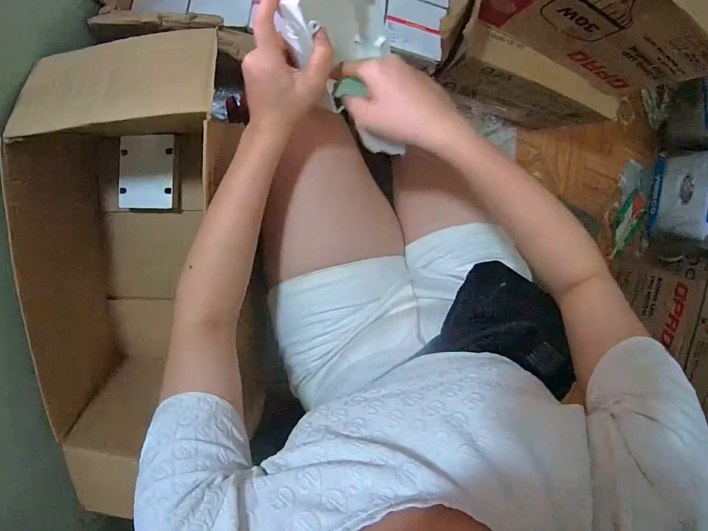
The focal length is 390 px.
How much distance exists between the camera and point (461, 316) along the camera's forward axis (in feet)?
1.316

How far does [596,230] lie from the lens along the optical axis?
1166 millimetres

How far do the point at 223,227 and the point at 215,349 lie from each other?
117mm

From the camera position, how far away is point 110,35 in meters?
0.435

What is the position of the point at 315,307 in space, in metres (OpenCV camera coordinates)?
(-0.046, 0.051, 0.469)

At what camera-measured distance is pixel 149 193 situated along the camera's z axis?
612 millimetres

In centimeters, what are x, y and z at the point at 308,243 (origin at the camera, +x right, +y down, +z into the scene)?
(-5.5, -2.7, 46.5)

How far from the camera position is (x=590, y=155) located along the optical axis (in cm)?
108.9

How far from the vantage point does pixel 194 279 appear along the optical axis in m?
0.352

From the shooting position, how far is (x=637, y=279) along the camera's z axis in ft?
4.020

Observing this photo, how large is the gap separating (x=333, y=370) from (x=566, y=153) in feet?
3.452

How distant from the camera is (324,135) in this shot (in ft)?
1.487

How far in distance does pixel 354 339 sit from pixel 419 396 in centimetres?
18.7

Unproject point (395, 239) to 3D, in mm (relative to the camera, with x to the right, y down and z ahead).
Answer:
(57, -35, 530)

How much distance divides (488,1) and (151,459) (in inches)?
29.33

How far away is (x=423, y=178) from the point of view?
52.4 centimetres
